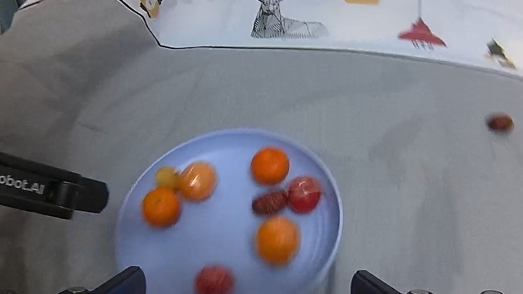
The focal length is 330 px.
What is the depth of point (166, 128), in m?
0.393
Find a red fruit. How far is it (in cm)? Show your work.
Location: (304, 190)
Edge pixels: (304, 176), (304, 212)
Apparent span = 212 - 176 = 36 px
Actual span ≈ 3.2 cm
Distance from the camera = focal length * actual span / apparent span = 330 * 3.2 / 36 = 29.3 cm
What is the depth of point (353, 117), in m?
0.355
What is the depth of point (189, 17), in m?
0.529
